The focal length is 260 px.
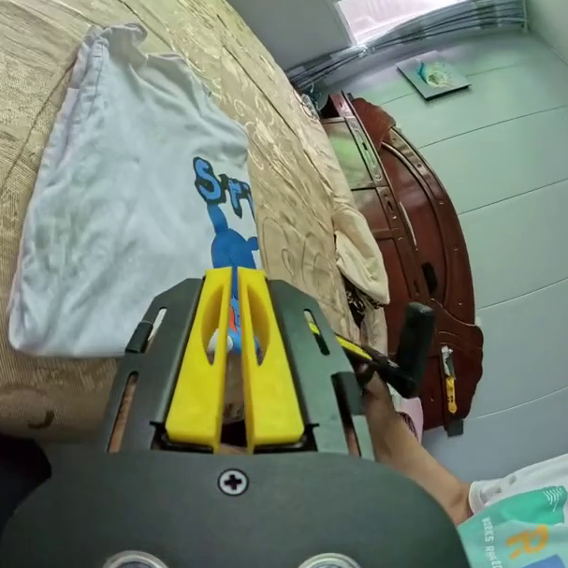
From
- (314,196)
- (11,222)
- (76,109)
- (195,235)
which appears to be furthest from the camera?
(314,196)

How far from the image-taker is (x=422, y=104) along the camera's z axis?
320.0 centimetres

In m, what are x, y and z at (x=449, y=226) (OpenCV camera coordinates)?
(1.870, -0.608, 2.663)

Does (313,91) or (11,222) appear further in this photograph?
(313,91)

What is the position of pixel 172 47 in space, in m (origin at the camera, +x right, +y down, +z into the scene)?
(-0.345, -0.838, 0.645)

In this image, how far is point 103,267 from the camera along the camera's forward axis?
0.291 metres

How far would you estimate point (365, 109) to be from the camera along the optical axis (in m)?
3.457

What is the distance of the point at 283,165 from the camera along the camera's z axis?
1302mm

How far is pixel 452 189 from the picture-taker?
2.840 metres

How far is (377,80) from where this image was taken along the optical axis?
3.621m

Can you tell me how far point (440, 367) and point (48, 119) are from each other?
116.99 inches

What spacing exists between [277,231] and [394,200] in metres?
2.334

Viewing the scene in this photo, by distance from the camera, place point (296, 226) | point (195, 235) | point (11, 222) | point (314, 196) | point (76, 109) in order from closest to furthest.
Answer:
point (11, 222) → point (76, 109) → point (195, 235) → point (296, 226) → point (314, 196)

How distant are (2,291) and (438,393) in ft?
9.642

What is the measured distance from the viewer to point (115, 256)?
31.2 centimetres

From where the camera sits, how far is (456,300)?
2.509 m

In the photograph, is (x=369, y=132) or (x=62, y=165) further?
(x=369, y=132)

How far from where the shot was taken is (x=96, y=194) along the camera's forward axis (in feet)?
0.983

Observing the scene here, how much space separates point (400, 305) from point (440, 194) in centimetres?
144.6

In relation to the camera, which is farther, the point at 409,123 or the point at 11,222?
the point at 409,123

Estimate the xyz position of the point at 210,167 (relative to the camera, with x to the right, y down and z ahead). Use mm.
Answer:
(-181, -302, 621)

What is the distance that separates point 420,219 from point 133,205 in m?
3.053

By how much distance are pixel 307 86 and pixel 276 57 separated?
69.3 centimetres
